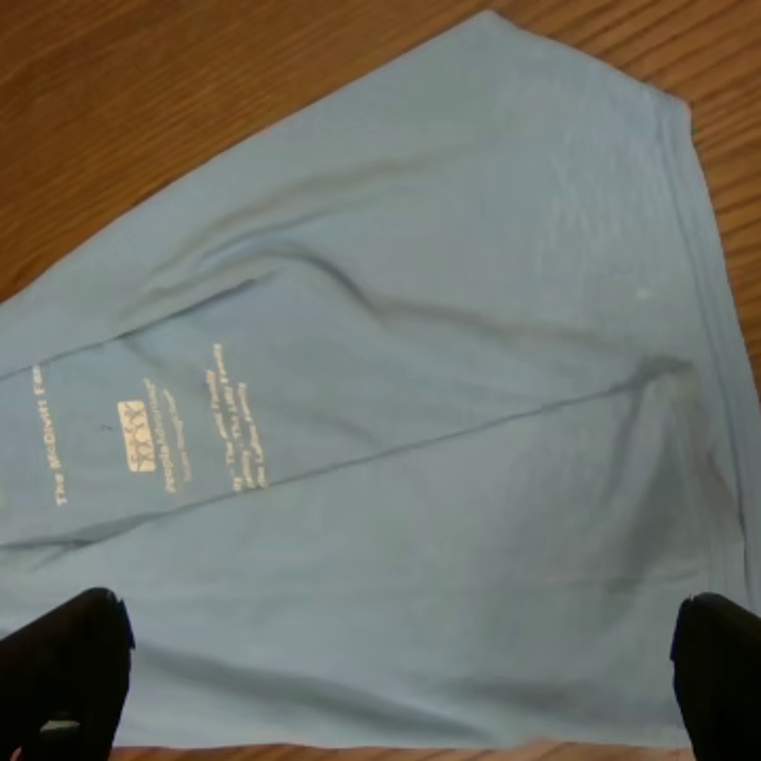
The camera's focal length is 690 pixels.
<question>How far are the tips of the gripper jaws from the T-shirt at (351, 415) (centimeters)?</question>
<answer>around 26.4 cm</answer>
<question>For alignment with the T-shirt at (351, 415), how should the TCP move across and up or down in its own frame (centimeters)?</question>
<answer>2.6 cm to the left and 9.5 cm down</answer>
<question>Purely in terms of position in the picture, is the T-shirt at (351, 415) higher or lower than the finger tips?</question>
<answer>higher</answer>
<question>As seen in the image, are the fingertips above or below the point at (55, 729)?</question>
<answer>above</answer>
